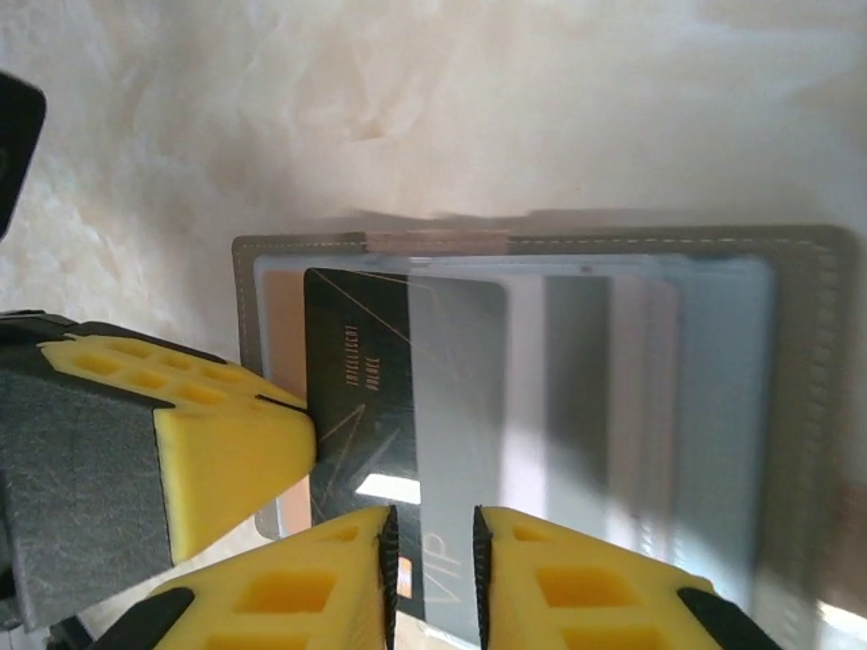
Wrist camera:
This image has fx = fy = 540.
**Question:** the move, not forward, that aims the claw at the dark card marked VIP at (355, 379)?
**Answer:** left 0.020 meters and up 0.005 meters

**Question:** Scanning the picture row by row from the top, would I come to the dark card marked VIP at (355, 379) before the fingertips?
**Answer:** yes

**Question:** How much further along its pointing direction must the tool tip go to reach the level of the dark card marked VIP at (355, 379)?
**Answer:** approximately 0.044 meters

